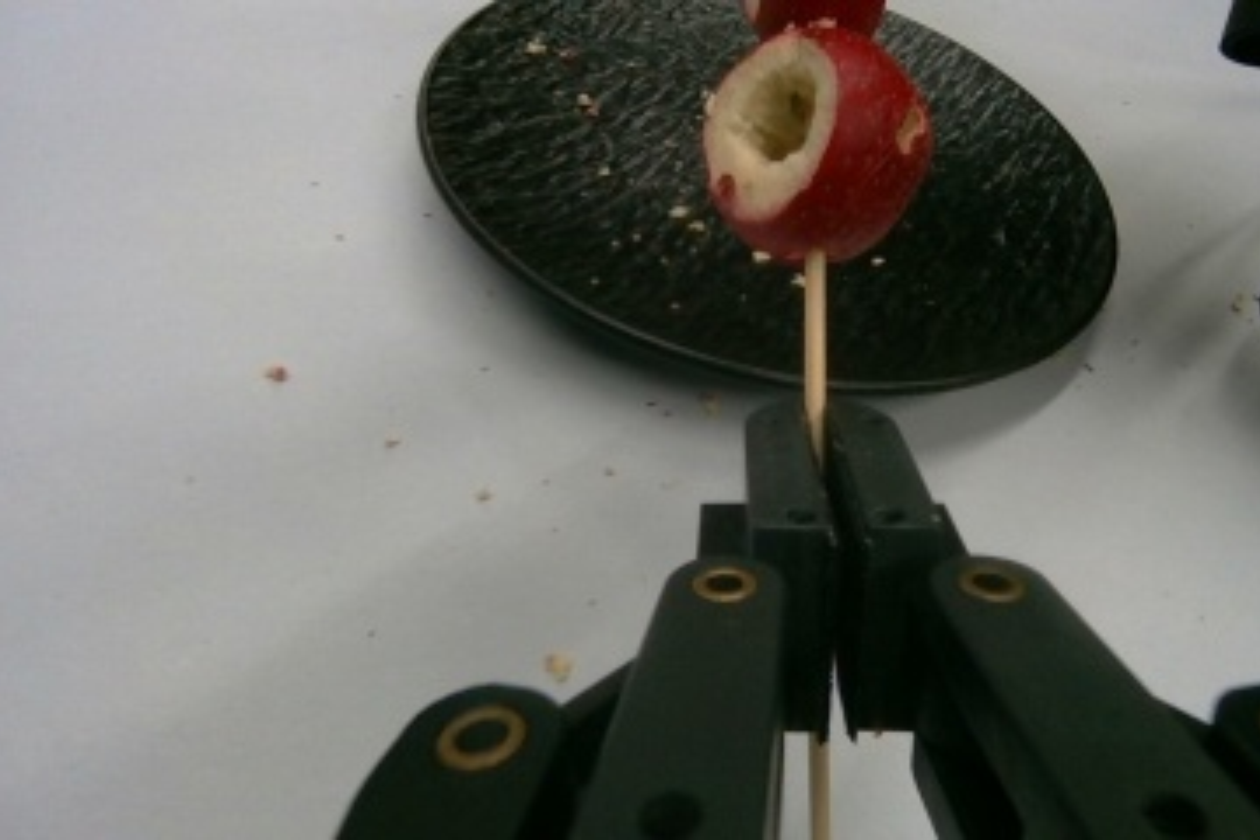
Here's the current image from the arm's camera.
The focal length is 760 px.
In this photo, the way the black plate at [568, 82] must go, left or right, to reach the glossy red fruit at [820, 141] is right.
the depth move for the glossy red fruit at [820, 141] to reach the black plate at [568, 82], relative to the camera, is farther
